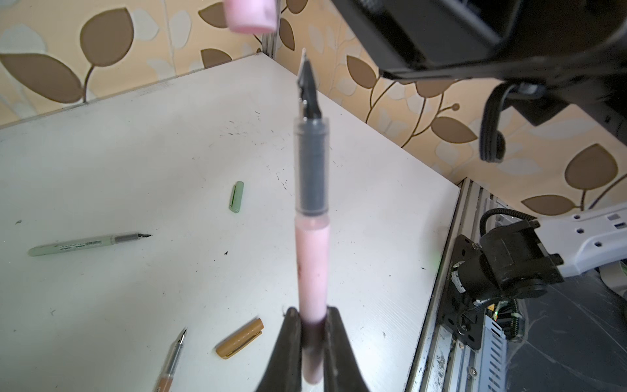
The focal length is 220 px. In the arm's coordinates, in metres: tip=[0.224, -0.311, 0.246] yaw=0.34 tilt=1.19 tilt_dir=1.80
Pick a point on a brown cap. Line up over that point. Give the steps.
Brown cap: at (236, 342)
Going straight down, the gripper lands at: (313, 318)
Gap right in the picture ≈ -0.038 m
Gap up in the picture ≈ 0.022 m, after correcting for the viewing angle (in raw pixels, the point is below the landing spot)
Picture right, in the arm's axes = (cos(yaw), sin(yaw)) = (cos(0.34), sin(0.34)) = (0.943, 0.333)
Picture up, in the arm's axes = (-sin(yaw), cos(yaw)) = (-0.333, 0.943)
Move = gap right * picture right + gap up * picture up = -0.038 * (0.943, 0.333) + 0.022 * (-0.333, 0.943) = (-0.043, 0.008) m
Goal = tip + move = (0.224, -0.311) + (-0.043, 0.008) = (0.181, -0.303) m
Distance to move = sqrt((-0.043)^2 + 0.008^2) = 0.044 m
Lined up before moving (within 0.02 m)? 0.044 >= 0.02, so no
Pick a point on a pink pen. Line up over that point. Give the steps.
Pink pen: at (310, 242)
Going straight down, the gripper lands at: (313, 318)
Gap right in the picture ≈ -0.011 m
Gap up in the picture ≈ 0.013 m
Picture right, in the arm's axes = (cos(yaw), sin(yaw)) = (cos(0.34), sin(0.34)) = (0.943, 0.333)
Picture up, in the arm's axes = (-sin(yaw), cos(yaw)) = (-0.333, 0.943)
Move = gap right * picture right + gap up * picture up = -0.011 * (0.943, 0.333) + 0.013 * (-0.333, 0.943) = (-0.015, 0.009) m
Goal = tip + move = (0.224, -0.311) + (-0.015, 0.009) = (0.209, -0.302) m
Distance to move = sqrt((-0.015)^2 + 0.009^2) = 0.017 m
Lined up before moving (within 0.02 m)? 0.017 < 0.02, so yes
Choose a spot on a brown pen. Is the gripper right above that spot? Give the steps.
Brown pen: at (166, 379)
Going straight down, the gripper lands at: (313, 318)
Gap right in the picture ≈ -0.103 m
Gap up in the picture ≈ -0.012 m
Picture right, in the arm's axes = (cos(yaw), sin(yaw)) = (cos(0.34), sin(0.34)) = (0.943, 0.333)
Picture up, in the arm's axes = (-sin(yaw), cos(yaw)) = (-0.333, 0.943)
Move = gap right * picture right + gap up * picture up = -0.103 * (0.943, 0.333) + (-0.012) * (-0.333, 0.943) = (-0.093, -0.046) m
Goal = tip + move = (0.224, -0.311) + (-0.093, -0.046) = (0.131, -0.357) m
Distance to move = sqrt((-0.093)^2 + (-0.046)^2) = 0.104 m
Lined up (within 0.02 m)? 0.104 >= 0.02, so no
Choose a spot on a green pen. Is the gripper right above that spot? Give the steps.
Green pen: at (105, 240)
Going straight down, the gripper lands at: (313, 318)
Gap right in the picture ≈ -0.227 m
Gap up in the picture ≈ 0.122 m
Picture right, in the arm's axes = (cos(yaw), sin(yaw)) = (cos(0.34), sin(0.34)) = (0.943, 0.333)
Picture up, in the arm's axes = (-sin(yaw), cos(yaw)) = (-0.333, 0.943)
Move = gap right * picture right + gap up * picture up = -0.227 * (0.943, 0.333) + 0.122 * (-0.333, 0.943) = (-0.255, 0.039) m
Goal = tip + move = (0.224, -0.311) + (-0.255, 0.039) = (-0.031, -0.272) m
Distance to move = sqrt((-0.255)^2 + 0.039^2) = 0.258 m
Lined up (within 0.02 m)? 0.258 >= 0.02, so no
